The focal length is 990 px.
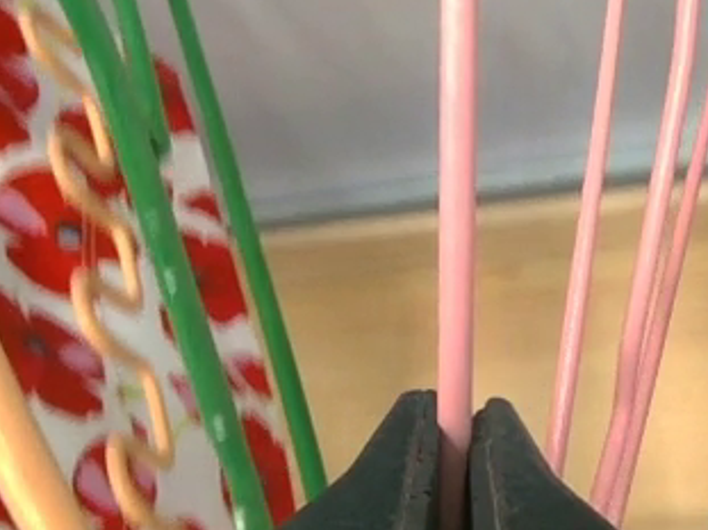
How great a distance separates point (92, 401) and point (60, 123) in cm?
16.6

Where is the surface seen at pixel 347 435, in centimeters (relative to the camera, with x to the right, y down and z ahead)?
(-0.2, 11.2, 64.5)

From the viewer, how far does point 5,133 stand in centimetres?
39.8

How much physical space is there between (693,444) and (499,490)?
51.3 cm

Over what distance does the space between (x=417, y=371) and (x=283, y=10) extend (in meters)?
0.24

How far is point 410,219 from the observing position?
67.4 cm

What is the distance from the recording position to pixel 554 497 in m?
0.10

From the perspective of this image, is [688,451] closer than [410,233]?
Yes

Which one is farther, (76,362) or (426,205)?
(426,205)

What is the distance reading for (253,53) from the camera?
0.65 metres

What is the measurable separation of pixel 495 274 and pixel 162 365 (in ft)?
1.08

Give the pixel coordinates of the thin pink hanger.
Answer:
[456, 80]

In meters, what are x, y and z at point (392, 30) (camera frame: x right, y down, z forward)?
(0.026, -0.147, 0.624)

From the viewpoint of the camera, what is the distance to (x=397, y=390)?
25.61 inches

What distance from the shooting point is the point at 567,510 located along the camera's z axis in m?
0.09

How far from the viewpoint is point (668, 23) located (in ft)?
2.01

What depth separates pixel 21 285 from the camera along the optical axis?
1.183 ft

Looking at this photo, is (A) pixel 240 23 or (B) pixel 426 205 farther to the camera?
(B) pixel 426 205
